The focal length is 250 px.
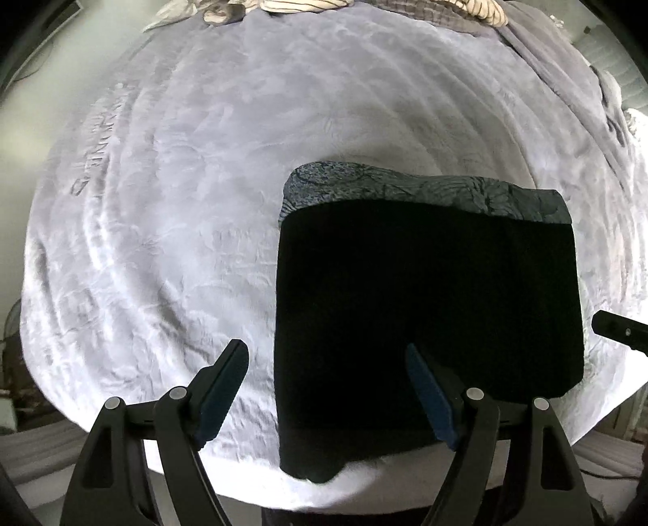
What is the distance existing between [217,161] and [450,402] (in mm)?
271

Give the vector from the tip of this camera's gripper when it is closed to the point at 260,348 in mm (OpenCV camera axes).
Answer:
(-51, 25, 56)

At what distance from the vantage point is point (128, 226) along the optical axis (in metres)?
0.21

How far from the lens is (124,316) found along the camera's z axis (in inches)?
7.52

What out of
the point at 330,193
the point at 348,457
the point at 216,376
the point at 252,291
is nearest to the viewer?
the point at 216,376

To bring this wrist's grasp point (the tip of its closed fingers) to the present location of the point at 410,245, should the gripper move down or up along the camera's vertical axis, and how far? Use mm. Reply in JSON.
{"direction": "up", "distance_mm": 51}

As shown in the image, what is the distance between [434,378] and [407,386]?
0.04 meters

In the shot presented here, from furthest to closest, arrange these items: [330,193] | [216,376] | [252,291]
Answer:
[252,291]
[330,193]
[216,376]

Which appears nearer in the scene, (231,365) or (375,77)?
(231,365)

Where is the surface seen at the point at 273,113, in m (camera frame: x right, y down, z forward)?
(-0.058, -0.178, 0.232)

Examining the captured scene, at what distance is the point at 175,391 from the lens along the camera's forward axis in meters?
0.07

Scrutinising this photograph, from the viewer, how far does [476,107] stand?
0.24 metres

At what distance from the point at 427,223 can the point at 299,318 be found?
97mm

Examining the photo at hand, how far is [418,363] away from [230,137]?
0.885 ft

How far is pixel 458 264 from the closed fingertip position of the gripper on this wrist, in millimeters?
91

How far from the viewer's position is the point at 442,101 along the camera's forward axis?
239 millimetres

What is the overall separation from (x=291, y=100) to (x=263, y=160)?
9.2 centimetres

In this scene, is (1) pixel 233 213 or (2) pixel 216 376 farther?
(1) pixel 233 213

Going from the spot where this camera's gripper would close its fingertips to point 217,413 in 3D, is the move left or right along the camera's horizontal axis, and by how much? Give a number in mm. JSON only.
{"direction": "left", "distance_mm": 38}

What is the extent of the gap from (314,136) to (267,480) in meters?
0.33

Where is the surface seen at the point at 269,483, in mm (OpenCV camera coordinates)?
(-49, 183, 155)

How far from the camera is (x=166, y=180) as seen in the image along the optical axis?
223 millimetres

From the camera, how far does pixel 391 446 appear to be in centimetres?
11.0

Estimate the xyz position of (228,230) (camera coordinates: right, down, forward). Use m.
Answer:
(-0.087, -0.038, 0.209)

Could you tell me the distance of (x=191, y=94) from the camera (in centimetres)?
24.5

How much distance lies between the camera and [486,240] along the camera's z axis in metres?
0.15
